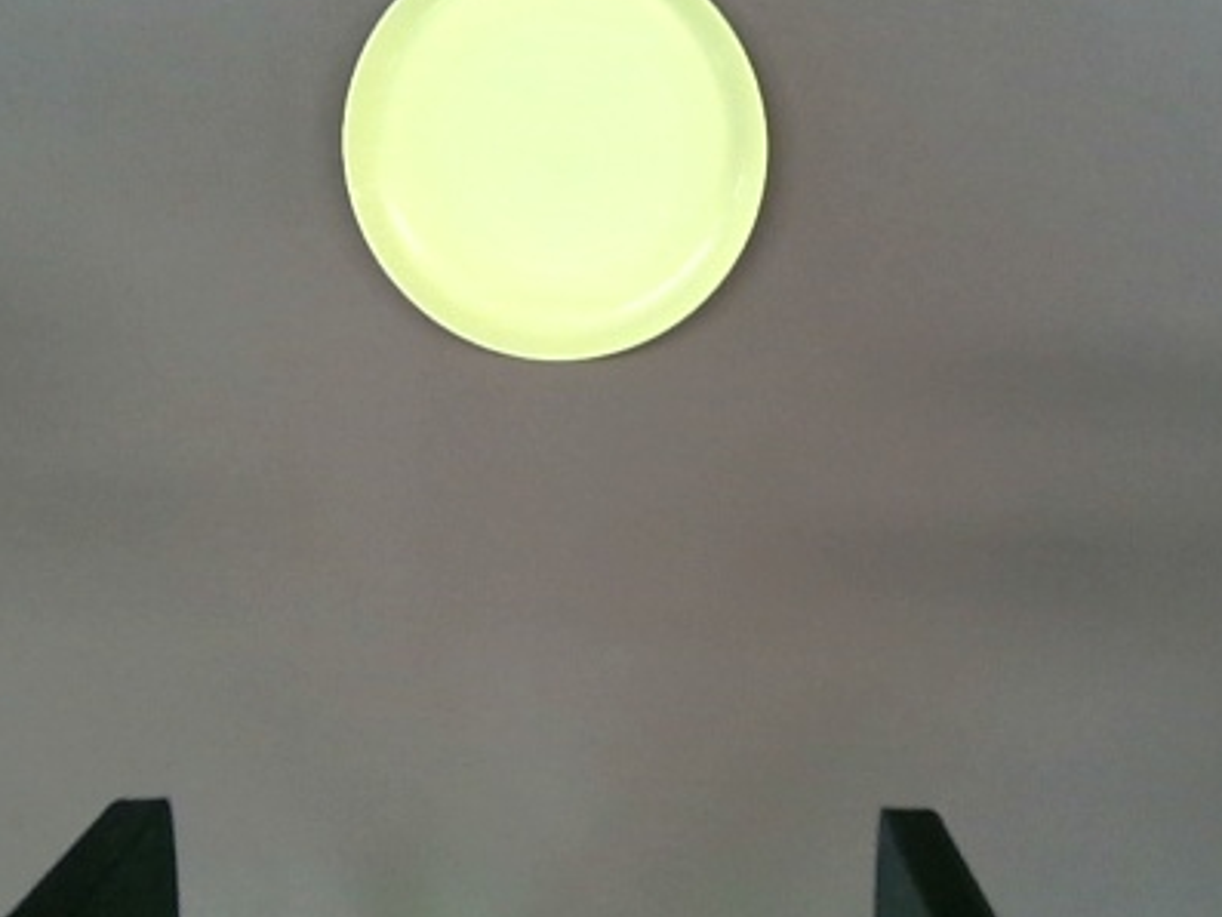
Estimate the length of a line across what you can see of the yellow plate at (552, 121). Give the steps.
True span ≈ 18.4 cm
Edges: (346, 144), (764, 144)
Span in the image = 764 − 346 = 418 px
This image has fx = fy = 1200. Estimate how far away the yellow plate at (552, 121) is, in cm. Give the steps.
Depth = focal length × true span ÷ span in the image = 1200 × 18.4 ÷ 418 = 52.8 cm
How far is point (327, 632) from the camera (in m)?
0.614
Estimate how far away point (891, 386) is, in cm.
56.2
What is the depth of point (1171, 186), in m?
0.529
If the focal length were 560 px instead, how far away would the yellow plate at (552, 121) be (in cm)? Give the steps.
Depth = focal length × true span ÷ span in the image = 560 × 18.4 ÷ 418 = 24.7 cm
